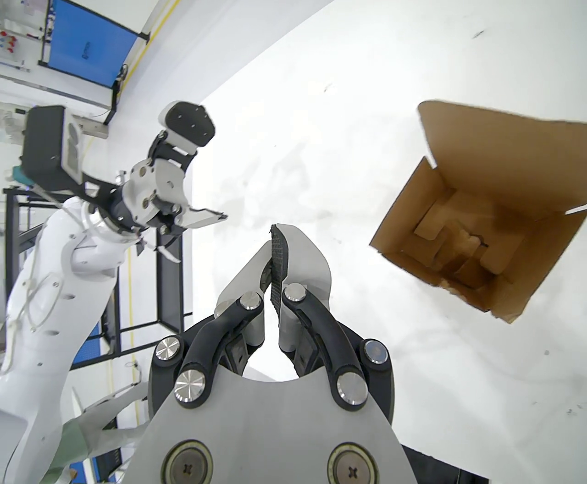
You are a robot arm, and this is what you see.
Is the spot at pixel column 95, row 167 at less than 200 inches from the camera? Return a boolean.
True

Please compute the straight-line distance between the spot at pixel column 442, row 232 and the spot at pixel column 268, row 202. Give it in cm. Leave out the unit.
26.4

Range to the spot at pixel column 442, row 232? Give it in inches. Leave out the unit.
8.3

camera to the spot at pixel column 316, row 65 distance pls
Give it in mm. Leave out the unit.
325

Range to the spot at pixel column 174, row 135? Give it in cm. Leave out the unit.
23.3

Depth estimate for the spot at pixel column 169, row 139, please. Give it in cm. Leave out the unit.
23.3

